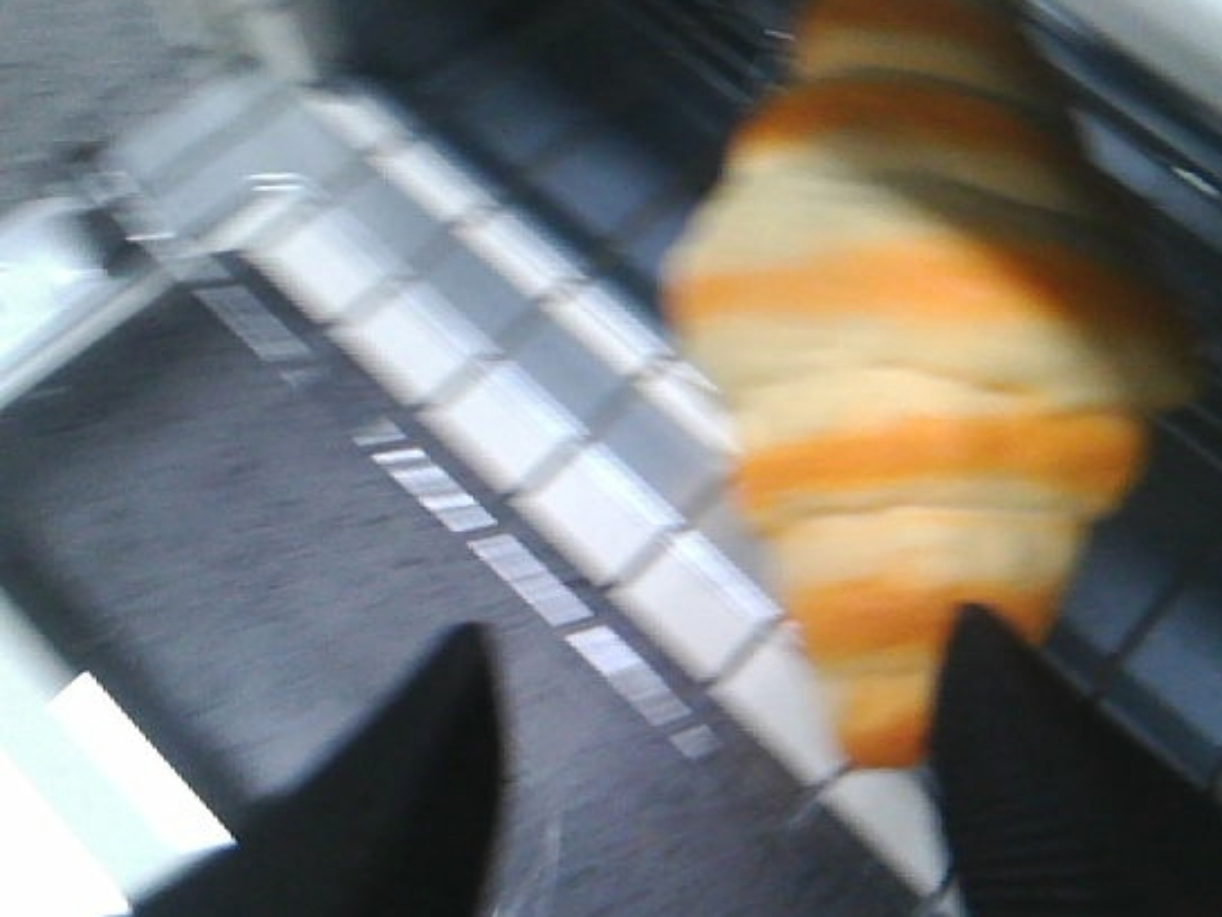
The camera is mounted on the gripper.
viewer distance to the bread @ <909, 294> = 16.5 centimetres
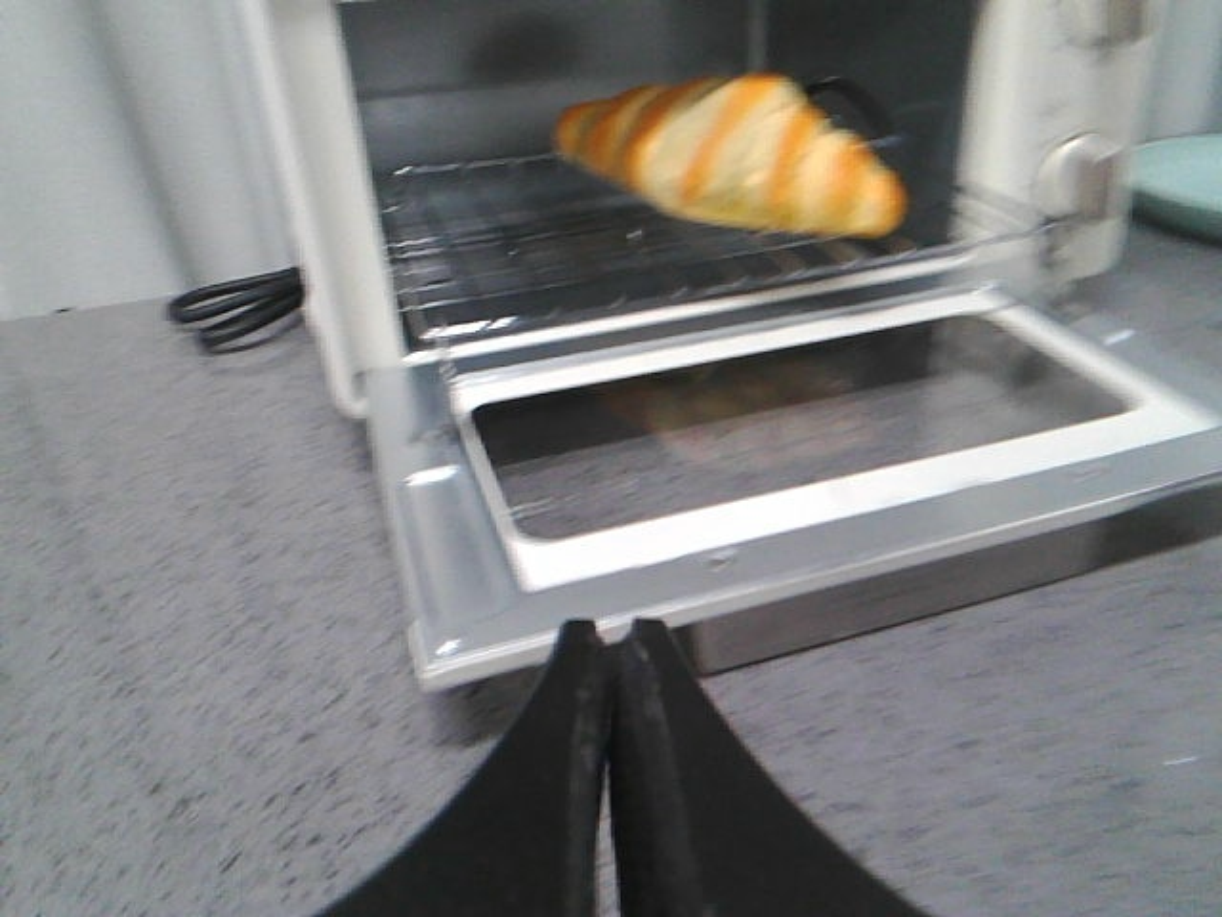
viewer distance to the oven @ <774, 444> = 37.5 centimetres
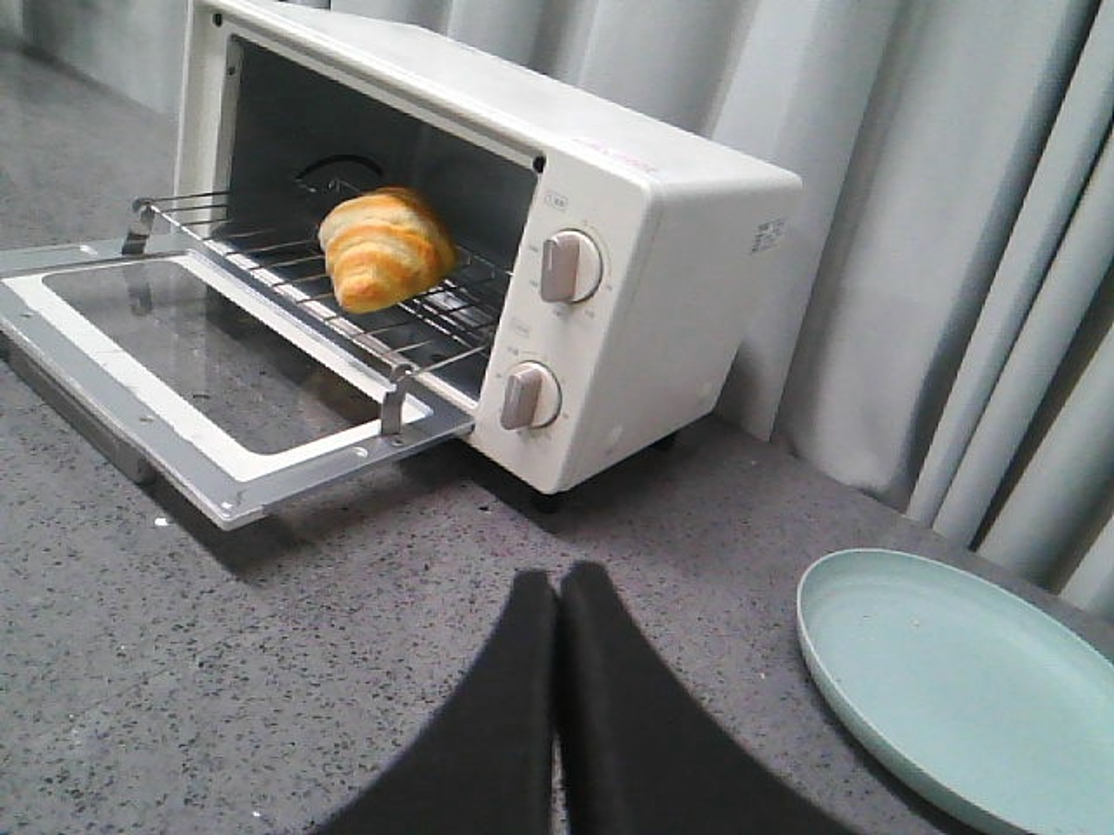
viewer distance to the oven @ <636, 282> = 42.1 centimetres
